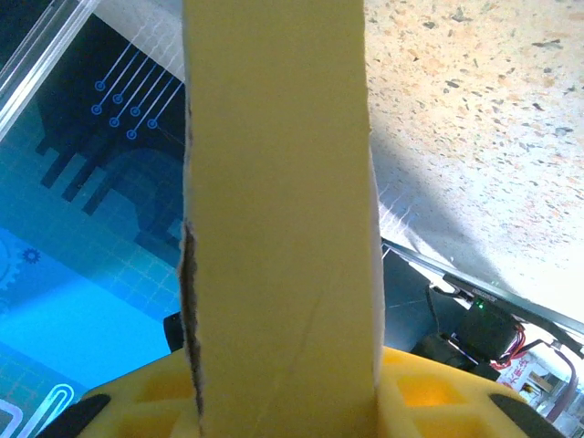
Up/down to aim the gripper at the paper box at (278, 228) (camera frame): up
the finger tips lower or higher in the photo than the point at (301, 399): higher
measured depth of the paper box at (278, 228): 2.2 inches
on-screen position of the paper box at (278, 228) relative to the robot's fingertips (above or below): above
